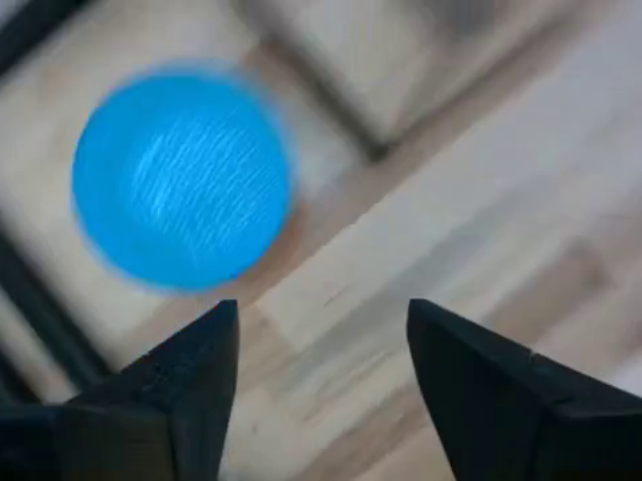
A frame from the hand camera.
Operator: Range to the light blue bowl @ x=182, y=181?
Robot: The camera is 24.2 cm from the light blue bowl @ x=182, y=181.
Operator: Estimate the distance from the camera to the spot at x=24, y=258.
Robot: I'd estimate 29.1 cm.
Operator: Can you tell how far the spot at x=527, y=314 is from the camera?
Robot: 29.2 cm from the camera.
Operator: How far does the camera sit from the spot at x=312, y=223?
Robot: Somewhere near 29.3 cm.
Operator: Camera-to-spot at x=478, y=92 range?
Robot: That's 29.4 cm.
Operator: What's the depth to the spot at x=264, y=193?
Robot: 23.7 cm.
